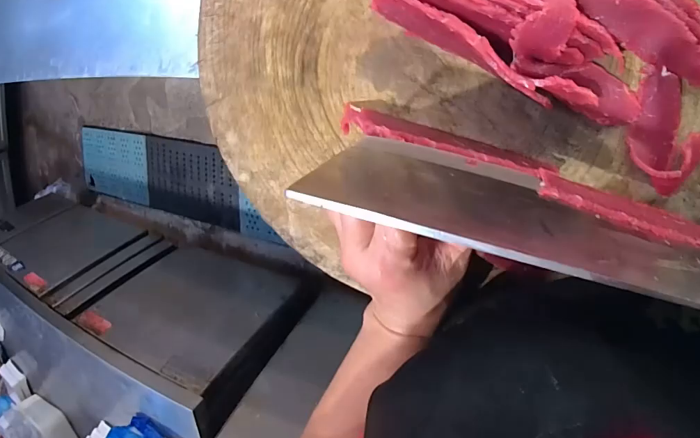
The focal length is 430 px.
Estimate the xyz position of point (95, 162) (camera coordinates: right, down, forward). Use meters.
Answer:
(-1.194, -0.263, 1.715)

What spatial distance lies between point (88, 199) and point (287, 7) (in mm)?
1963

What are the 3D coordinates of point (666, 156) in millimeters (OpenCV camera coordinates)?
(196, -43, 215)

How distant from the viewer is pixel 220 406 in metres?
0.813

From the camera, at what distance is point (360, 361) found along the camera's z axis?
29.8 cm

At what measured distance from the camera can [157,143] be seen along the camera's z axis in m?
1.558

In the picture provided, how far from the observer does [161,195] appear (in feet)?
5.421

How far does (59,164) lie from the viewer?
70.94 inches

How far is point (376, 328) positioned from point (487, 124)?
0.519ft

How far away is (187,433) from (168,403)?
3.07 inches

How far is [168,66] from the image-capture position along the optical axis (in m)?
0.452

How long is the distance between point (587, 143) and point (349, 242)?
0.529 ft

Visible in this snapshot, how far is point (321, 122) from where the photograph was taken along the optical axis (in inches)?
11.97

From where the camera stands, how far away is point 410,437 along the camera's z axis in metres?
0.173

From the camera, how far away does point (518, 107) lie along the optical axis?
0.249m

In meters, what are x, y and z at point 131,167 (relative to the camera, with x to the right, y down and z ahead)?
(-0.941, -0.221, 1.642)
